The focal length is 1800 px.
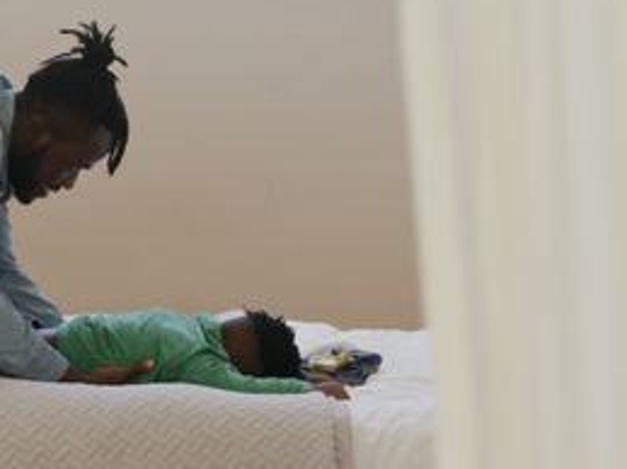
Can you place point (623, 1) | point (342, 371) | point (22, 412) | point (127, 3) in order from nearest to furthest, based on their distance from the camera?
point (623, 1) → point (22, 412) → point (342, 371) → point (127, 3)

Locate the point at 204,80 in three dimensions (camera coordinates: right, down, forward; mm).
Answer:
(-276, -390, 4567)

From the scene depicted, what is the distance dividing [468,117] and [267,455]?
1636 mm

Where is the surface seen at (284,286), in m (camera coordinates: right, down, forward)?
(-0.08, 0.13, 4.65)

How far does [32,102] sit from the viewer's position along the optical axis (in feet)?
8.51

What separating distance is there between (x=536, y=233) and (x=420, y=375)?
228 cm

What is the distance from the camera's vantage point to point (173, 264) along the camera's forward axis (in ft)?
15.1

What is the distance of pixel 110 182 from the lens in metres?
4.56

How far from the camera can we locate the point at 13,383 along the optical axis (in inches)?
92.6

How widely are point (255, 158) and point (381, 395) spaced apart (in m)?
1.99

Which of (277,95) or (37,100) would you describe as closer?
(37,100)

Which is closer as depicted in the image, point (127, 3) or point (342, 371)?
point (342, 371)

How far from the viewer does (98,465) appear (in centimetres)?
221

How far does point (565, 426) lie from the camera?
64 centimetres

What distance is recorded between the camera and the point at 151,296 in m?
4.61

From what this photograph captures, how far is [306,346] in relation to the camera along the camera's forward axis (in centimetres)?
321

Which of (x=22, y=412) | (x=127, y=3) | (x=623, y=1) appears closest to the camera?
(x=623, y=1)

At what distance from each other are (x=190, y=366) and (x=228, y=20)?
6.58 feet

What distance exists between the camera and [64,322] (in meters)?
2.90

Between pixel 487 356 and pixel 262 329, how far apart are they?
2234 millimetres

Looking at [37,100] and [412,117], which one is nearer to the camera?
[412,117]

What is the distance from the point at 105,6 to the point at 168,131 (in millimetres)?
354

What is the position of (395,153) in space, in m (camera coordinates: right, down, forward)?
(0.21, -0.21, 4.65)
